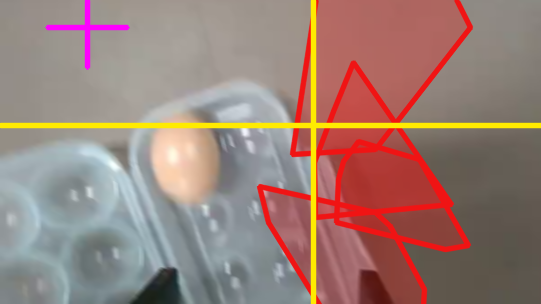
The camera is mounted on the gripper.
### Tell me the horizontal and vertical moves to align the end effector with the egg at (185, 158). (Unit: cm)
left: 5.5 cm, up: 4.8 cm

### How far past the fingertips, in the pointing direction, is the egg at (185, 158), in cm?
5.9 cm

